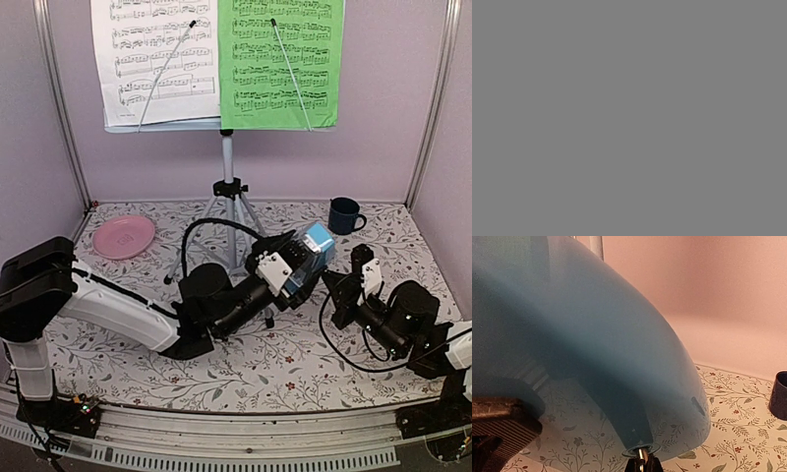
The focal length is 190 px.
From the camera, how far is the thin metal pin at x=641, y=454? [cm] about 8.9 cm
what in-plane offset gets the end effector aligned with the thin metal pin at x=641, y=454 in the wrist cam view
[cm] 0.2 cm left, 1.0 cm up
